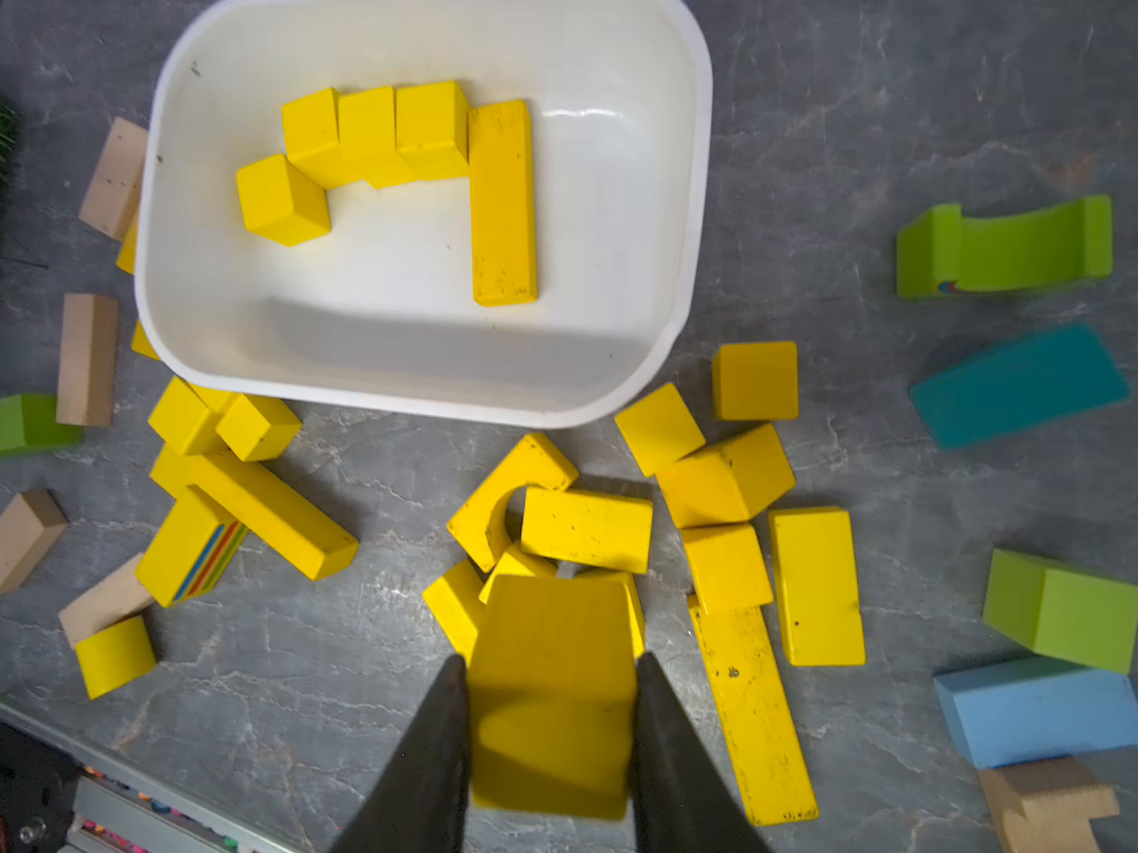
the yellow block at [552, 686] - width (centimeters): 2.9
the yellow block at [552, 686] depth from viewpoint (centimeters): 8.1
